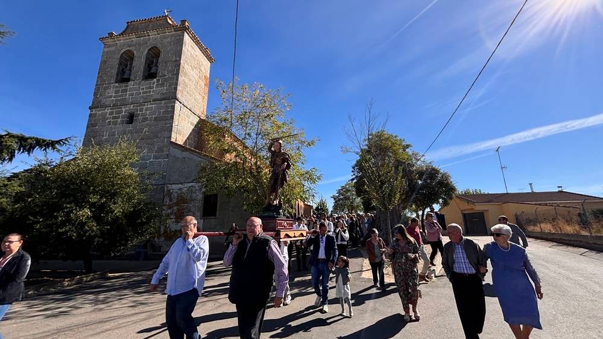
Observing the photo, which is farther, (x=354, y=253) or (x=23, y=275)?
(x=354, y=253)

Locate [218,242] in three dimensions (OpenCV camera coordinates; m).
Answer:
(-4.92, 4.33, 14.96)

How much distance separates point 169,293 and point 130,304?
180 inches

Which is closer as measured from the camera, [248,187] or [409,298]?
[409,298]

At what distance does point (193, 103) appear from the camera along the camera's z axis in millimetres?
19047

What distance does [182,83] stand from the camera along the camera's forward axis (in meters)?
17.8

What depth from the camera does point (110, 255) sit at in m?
10.5

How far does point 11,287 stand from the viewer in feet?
11.4

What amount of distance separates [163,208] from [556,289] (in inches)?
668

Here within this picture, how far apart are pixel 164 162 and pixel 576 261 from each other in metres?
20.7

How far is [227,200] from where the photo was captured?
15328mm

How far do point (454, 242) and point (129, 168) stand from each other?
41.4 ft

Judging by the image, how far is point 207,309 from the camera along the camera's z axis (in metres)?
5.71

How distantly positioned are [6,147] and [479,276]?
1533 cm

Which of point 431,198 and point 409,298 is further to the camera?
point 431,198

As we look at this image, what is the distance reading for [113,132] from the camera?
17.4 metres

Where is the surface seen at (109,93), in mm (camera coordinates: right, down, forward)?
(-13925, -5553, 18297)

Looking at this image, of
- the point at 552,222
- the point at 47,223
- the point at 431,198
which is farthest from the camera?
the point at 431,198

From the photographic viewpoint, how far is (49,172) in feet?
31.5

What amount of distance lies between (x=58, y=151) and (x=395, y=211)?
18648 mm

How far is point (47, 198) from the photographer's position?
29.5 ft

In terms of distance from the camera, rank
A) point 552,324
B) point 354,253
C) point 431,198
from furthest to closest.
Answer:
point 431,198 > point 354,253 > point 552,324

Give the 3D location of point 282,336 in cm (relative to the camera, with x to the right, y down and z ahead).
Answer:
(-32, 282, 425)
